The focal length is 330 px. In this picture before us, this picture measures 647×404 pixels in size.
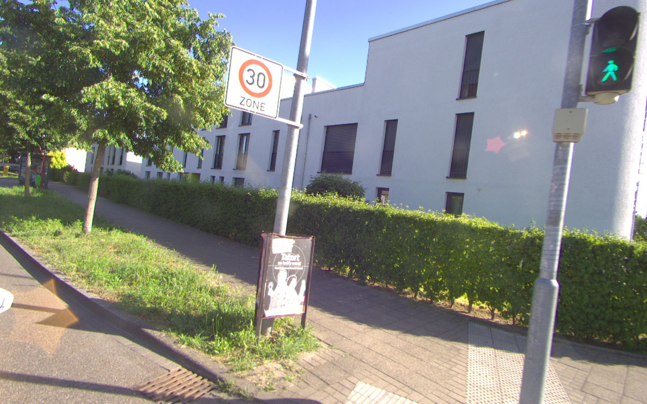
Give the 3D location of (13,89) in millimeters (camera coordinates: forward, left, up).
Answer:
(13738, 12857, 4822)

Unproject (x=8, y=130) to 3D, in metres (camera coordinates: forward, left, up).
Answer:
(13.57, 12.91, 3.16)

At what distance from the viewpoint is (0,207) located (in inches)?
428

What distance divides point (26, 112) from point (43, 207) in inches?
181

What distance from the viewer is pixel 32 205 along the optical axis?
11.7 metres

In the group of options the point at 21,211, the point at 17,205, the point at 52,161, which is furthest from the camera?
the point at 52,161

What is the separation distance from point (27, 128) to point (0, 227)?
24.1ft

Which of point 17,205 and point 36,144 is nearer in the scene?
point 17,205

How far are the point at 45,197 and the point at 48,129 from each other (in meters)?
3.31

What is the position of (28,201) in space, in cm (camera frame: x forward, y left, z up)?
(1370, 1221, 40)

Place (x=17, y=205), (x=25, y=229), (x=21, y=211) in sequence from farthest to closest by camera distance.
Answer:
1. (x=17, y=205)
2. (x=21, y=211)
3. (x=25, y=229)

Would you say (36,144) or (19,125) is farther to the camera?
(36,144)

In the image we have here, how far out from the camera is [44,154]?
2232cm

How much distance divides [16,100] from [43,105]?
131cm

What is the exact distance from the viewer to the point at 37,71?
7764 mm

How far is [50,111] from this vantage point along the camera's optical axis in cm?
1365

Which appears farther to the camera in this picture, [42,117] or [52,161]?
[52,161]

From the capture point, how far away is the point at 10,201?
43.0 ft

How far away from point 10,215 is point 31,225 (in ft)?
9.18

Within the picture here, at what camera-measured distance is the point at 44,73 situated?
7.67m

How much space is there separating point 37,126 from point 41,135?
120 cm

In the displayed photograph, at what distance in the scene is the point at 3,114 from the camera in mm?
13930

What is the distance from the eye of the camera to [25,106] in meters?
14.8
